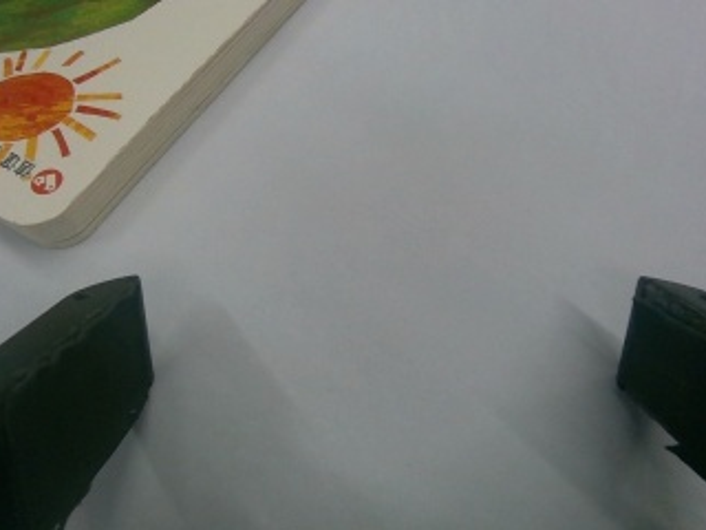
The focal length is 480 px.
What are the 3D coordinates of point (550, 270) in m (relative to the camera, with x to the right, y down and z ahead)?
(0.044, 0.001, 0.107)

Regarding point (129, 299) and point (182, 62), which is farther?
point (182, 62)

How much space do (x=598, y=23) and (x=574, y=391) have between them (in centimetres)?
11.4

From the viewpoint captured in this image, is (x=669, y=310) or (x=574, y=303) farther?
(x=574, y=303)

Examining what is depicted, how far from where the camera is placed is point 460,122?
12.6cm

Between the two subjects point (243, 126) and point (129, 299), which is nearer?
point (129, 299)

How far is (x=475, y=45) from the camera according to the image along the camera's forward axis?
140mm

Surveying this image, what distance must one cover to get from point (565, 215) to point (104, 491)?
113mm

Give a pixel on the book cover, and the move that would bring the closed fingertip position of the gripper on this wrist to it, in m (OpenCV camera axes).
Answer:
(29, 109), offset (-0.083, -0.043, -0.002)

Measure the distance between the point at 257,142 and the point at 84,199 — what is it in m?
0.043

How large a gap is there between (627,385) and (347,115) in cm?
8.9

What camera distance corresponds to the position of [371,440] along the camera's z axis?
0.091 meters

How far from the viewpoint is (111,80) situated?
0.116 m

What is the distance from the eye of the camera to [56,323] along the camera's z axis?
6.6 cm

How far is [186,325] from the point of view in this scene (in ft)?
0.329

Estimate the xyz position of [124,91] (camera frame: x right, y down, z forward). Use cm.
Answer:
(-5.5, -4.2, 11.4)

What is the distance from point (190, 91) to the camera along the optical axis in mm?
119

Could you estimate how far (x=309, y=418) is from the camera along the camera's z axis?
0.303 ft
